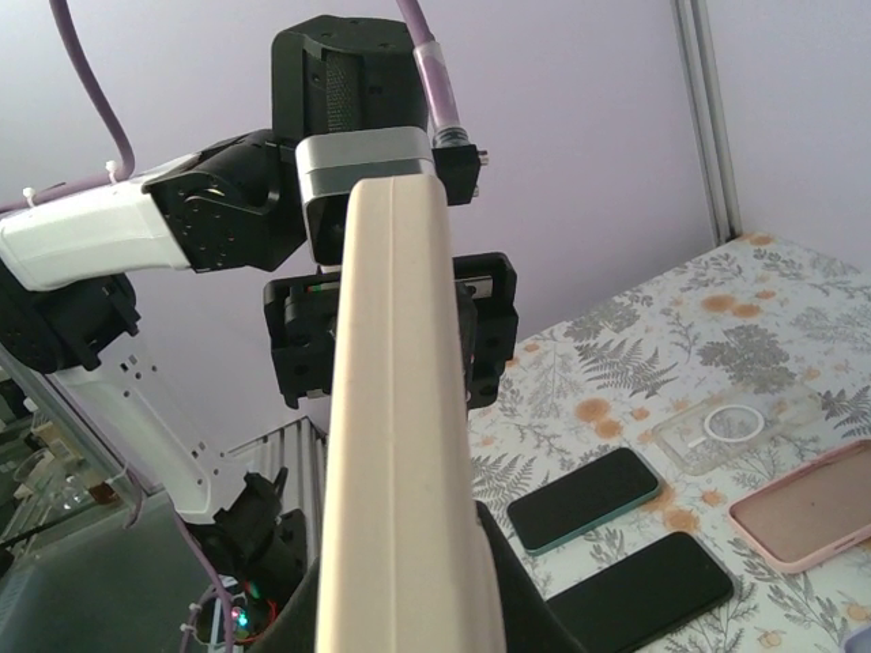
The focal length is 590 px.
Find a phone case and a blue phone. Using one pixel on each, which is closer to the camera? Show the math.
Phone case: at (847, 495), depth ≈ 48.4 cm
Blue phone: at (614, 483), depth ≈ 58.6 cm
Depths: 48.4 < 58.6
Closer: phone case
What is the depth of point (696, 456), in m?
0.58
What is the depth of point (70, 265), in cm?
40.0
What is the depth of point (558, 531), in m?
0.57
